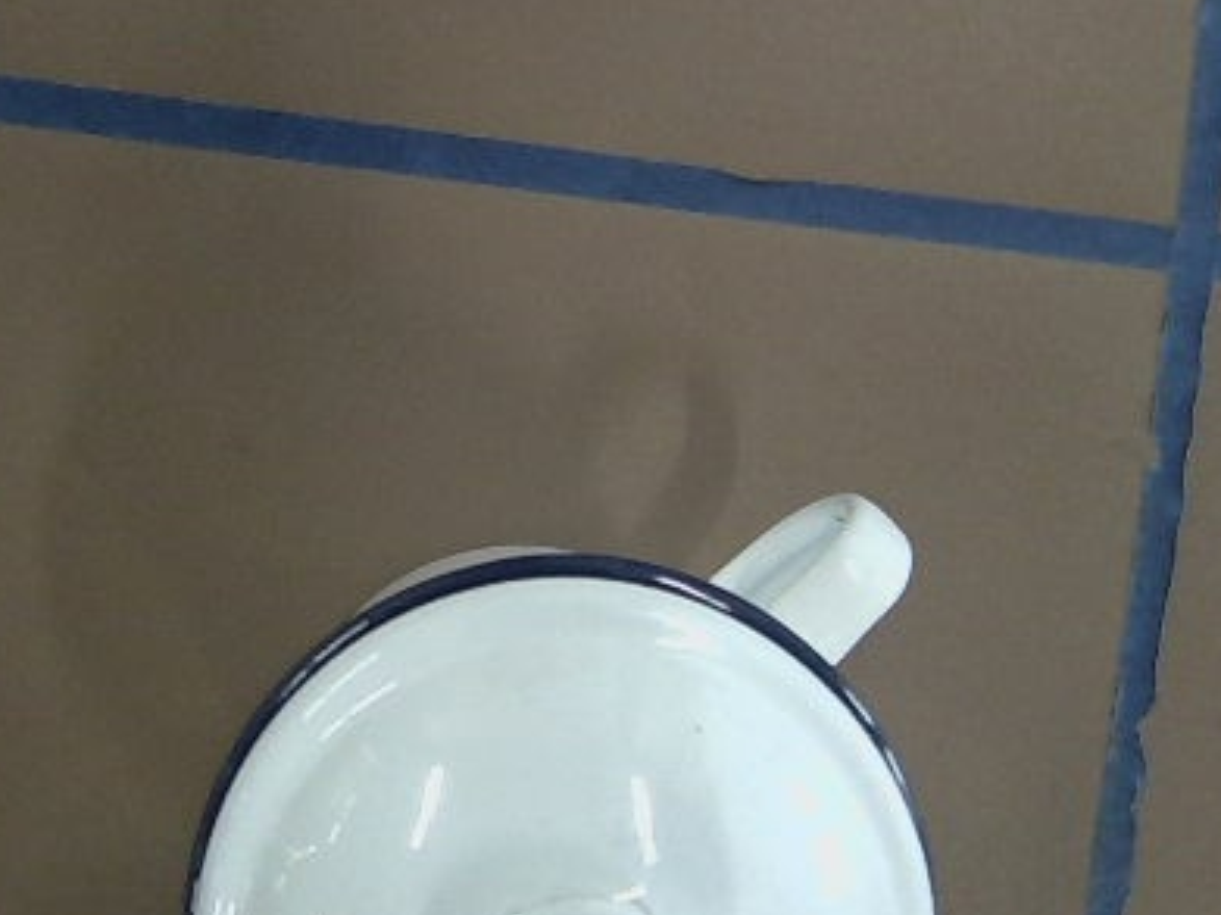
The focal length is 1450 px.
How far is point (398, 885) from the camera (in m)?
0.176
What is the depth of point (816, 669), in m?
0.189
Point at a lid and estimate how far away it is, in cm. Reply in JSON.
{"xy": [563, 904], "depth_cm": 17.3}
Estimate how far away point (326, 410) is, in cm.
30.9
